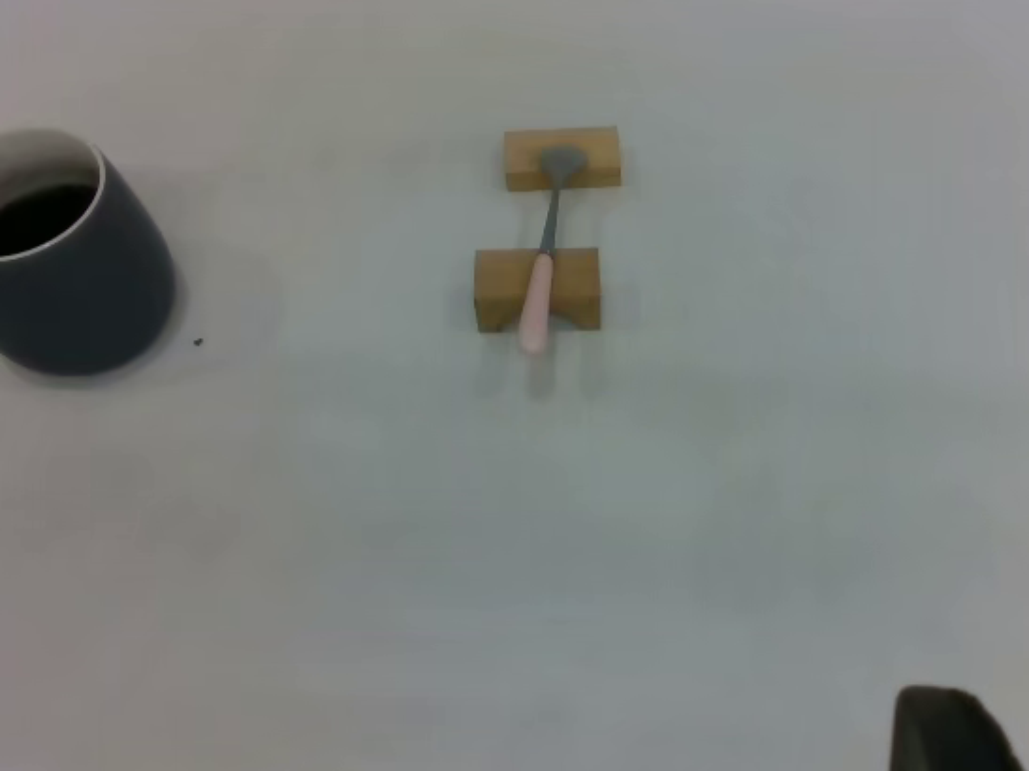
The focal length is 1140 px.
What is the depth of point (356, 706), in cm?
47.0
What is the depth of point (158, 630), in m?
0.486
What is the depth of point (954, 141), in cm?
60.9
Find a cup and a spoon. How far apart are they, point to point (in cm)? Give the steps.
Cup: pixel (76, 275), depth ≈ 49.5 cm
Spoon: pixel (540, 279), depth ≈ 52.8 cm
Gap across the image ≈ 19.7 cm
Depth gap = 52.8 − 49.5 = 3.3 cm
Total distance = √(gap across the image² + depth gap²) = √(19.7² + 3.3²) = 20.0 cm
